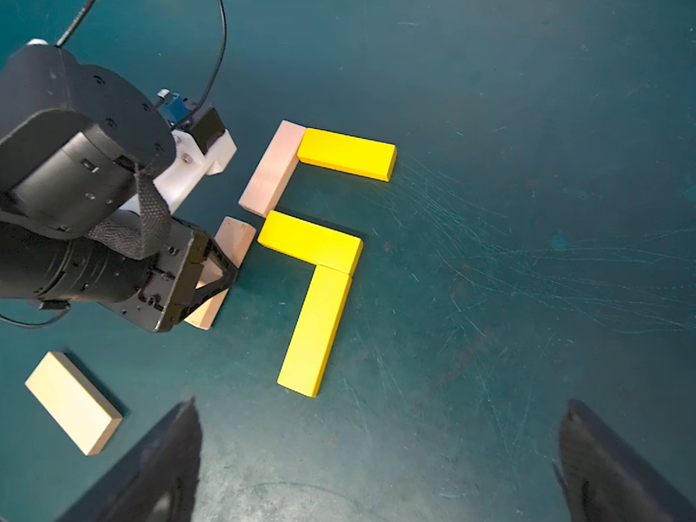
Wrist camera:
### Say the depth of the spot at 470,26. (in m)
about 0.415 metres

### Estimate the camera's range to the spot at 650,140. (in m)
about 0.346 metres

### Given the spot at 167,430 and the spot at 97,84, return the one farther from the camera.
the spot at 97,84

